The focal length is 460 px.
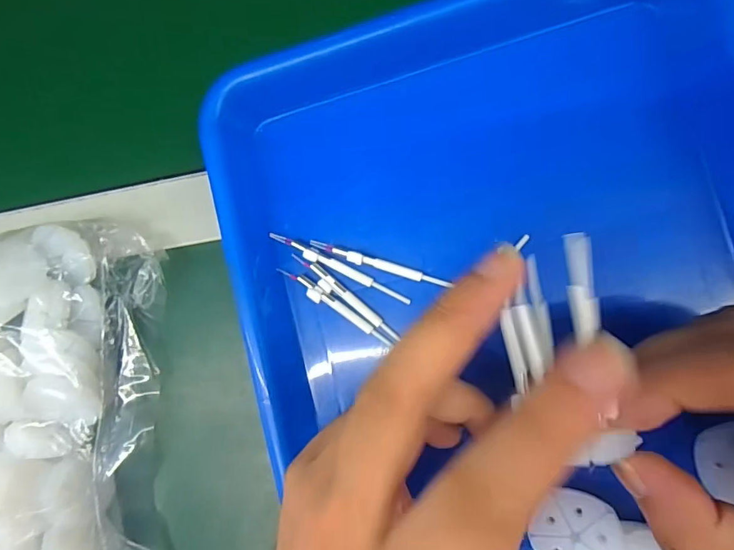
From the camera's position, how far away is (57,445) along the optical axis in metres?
0.23

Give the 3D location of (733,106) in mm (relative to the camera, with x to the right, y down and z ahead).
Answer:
(156, -72, 203)

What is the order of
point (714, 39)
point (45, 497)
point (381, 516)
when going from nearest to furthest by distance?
point (381, 516), point (714, 39), point (45, 497)

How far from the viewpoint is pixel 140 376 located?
25.4cm

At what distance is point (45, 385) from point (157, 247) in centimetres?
9.0

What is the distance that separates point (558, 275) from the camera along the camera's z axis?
0.25 metres

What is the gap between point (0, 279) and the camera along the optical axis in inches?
9.73

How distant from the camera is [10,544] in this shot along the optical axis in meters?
0.22

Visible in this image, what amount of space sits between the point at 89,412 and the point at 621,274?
0.934 ft

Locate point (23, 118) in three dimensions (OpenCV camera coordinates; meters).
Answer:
(-0.729, -0.330, 0.957)

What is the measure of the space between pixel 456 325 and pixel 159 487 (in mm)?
220

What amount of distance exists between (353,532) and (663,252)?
0.631 feet

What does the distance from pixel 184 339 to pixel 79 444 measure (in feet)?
0.24

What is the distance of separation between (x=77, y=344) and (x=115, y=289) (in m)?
0.03

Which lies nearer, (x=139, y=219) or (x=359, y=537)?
(x=359, y=537)

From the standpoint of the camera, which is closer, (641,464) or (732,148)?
(641,464)

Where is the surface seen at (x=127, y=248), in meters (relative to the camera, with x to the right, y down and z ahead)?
(-0.133, -0.014, 0.250)

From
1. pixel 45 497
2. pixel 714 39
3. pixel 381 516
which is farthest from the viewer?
pixel 45 497

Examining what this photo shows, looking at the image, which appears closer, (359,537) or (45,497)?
(359,537)

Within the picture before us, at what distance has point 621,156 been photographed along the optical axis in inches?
9.15

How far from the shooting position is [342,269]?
24.0cm

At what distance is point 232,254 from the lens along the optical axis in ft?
0.74

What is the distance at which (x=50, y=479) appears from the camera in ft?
0.76
